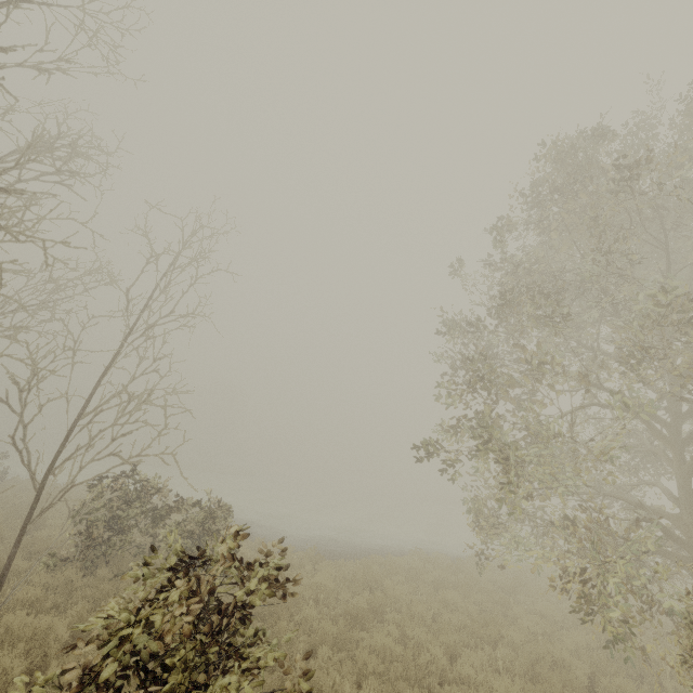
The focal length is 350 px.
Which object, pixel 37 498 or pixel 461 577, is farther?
pixel 461 577

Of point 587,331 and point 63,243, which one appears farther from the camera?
point 587,331

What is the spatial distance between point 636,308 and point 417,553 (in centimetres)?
1397

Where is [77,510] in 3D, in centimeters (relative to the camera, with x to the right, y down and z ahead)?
(-689, 420, 888)

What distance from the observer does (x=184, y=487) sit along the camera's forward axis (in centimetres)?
3334

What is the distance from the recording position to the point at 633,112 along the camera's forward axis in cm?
1105

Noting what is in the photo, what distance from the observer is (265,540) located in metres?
16.3

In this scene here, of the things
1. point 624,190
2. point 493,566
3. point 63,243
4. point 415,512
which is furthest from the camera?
point 415,512

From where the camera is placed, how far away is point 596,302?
8.28 m

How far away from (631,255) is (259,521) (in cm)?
2170

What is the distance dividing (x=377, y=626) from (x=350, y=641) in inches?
32.7

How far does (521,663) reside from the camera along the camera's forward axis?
7.26 m

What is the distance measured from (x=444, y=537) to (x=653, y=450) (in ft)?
62.1

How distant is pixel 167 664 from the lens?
9.15 ft

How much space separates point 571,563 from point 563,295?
6.12 meters

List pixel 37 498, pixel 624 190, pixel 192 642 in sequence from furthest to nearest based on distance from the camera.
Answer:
pixel 624 190 → pixel 37 498 → pixel 192 642

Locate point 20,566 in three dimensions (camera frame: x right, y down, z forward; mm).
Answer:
(-8163, 5510, 8664)

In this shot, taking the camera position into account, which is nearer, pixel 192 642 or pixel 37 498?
pixel 192 642

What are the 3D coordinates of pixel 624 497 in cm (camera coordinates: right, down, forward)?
(782, 425, 975)

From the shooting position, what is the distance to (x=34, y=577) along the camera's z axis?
8.22 metres

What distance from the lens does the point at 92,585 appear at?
8.25 meters
